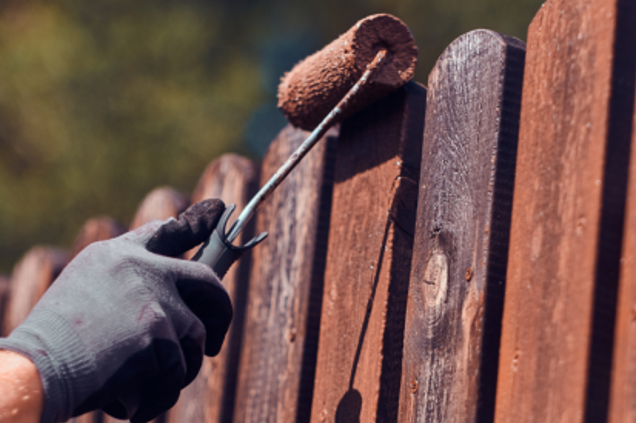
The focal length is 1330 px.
Q: will need to grip the roller handle at (224, 246), how wide is it
A: 2.7 cm.
Q: So how far away from us is the paint roller at (322, 109) in this picture?
A: 105.9 cm.
Q: How far into the scene is the roller handle at (224, 246), counting from the camera?
A: 96.5 cm.
